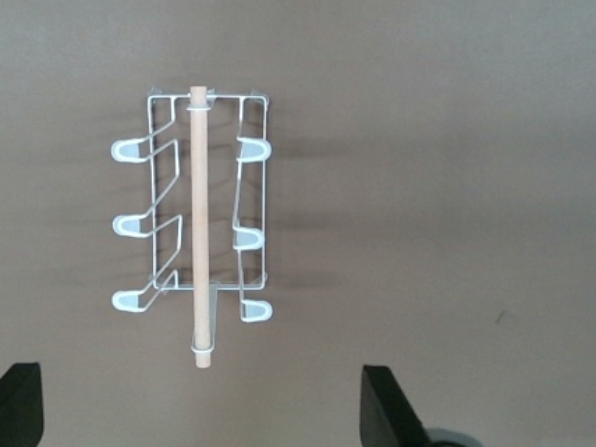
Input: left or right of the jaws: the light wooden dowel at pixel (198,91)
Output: Confirmed: left.
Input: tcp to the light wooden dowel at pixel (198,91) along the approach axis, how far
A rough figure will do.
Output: About 28 centimetres, forward only.
